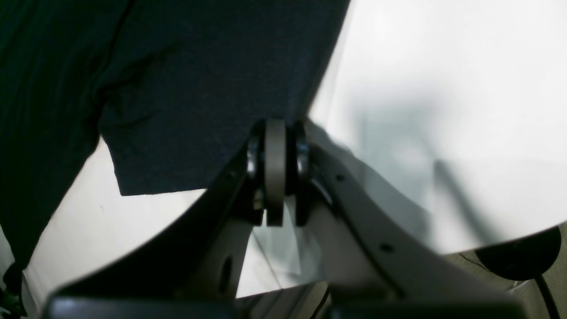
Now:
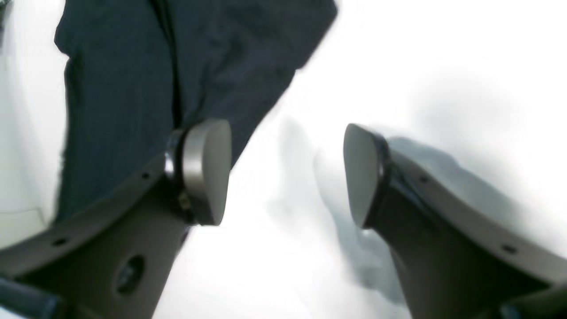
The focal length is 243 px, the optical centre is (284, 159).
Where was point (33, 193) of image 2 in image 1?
out of view
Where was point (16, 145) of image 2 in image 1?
out of view
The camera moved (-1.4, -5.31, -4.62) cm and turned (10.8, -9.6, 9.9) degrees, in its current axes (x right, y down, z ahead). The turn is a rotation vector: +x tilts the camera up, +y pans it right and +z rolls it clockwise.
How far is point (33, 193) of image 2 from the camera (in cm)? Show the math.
Match in image 1: out of view, so can't triangulate
Depth by eye ≈ 61.1 cm
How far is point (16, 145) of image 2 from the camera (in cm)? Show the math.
Match in image 1: out of view, so can't triangulate
Depth by eye ≈ 63.0 cm
